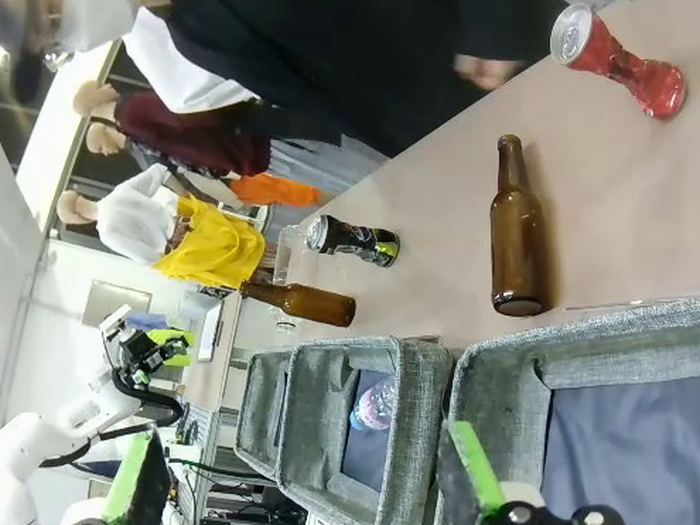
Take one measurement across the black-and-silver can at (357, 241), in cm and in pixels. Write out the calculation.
Real size ~ 13.7 cm
Edges: (309, 230), (398, 252)
Size in pixels = sqrt((398 - 309)**2 + (252 - 230)**2) = 92 px
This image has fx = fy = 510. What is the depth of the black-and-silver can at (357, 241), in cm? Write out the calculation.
Depth = focal length * real size / size in pixels = 510 * 13.7 / 92 = 75.9 cm
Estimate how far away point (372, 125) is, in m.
0.78
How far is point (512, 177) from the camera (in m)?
0.47
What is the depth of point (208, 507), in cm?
240.8
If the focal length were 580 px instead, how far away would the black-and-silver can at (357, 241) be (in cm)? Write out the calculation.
Depth = focal length * real size / size in pixels = 580 * 13.7 / 92 = 86.4 cm
